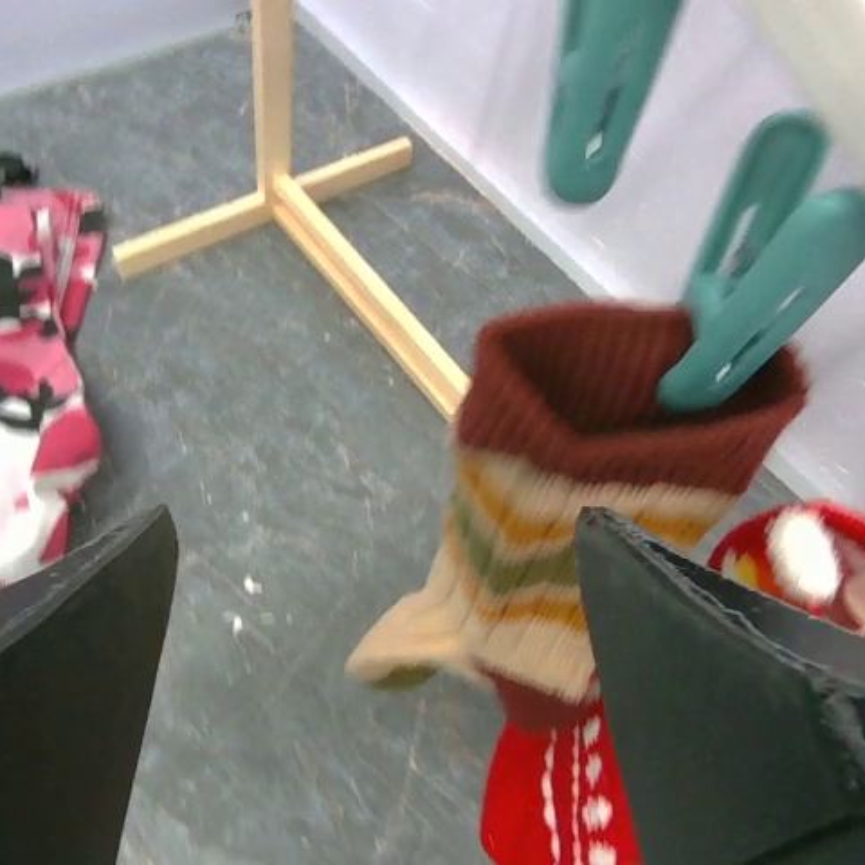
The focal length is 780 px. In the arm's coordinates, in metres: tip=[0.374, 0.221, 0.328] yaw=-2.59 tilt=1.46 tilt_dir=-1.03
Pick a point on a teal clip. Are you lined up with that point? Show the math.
Teal clip: pixel (624, 71)
Where the gripper would land if lowered vertically: (298, 787)
Offset right in the picture ~ 0.035 m
Offset up in the picture ~ 0.059 m
Picture right, in the arm's axes = (cos(yaw), sin(yaw)) = (cos(-2.59), sin(-2.59)) = (-0.852, -0.524)
Picture up, in the arm's axes = (-sin(yaw), cos(yaw)) = (0.524, -0.852)
Move = offset right * picture right + offset up * picture up = 0.035 * (-0.852, -0.524) + 0.059 * (0.524, -0.852) = (0.001, -0.069) m
New position = tip + move = (0.374, 0.221) + (0.001, -0.069) = (0.375, 0.152) m
Distance to move = sqrt(0.001**2 + (-0.069)**2) = 0.069 m
Lined up (within 0.02 m)? 0.069 >= 0.02, so no
